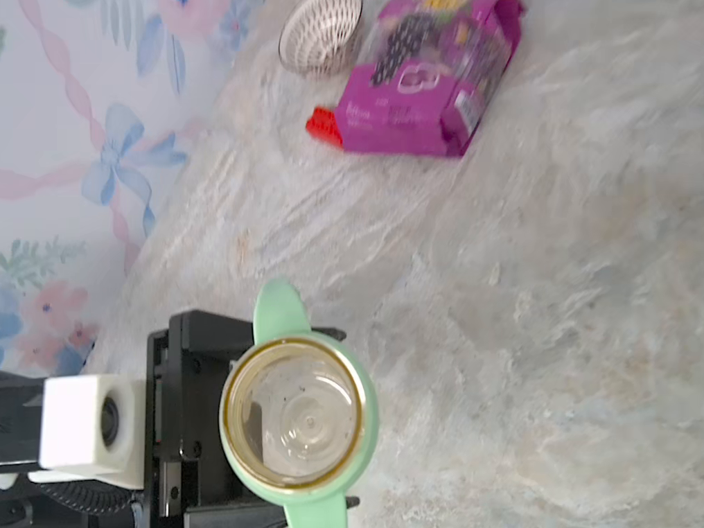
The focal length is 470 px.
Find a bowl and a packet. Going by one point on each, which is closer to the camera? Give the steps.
Bowl: at (323, 26), depth ≈ 59.1 cm
Packet: at (430, 71), depth ≈ 43.6 cm
Compare the depths: 43.6 < 59.1
Closer to the camera: packet
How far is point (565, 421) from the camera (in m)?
0.36
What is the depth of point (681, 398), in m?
0.33
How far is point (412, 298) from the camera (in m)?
0.46
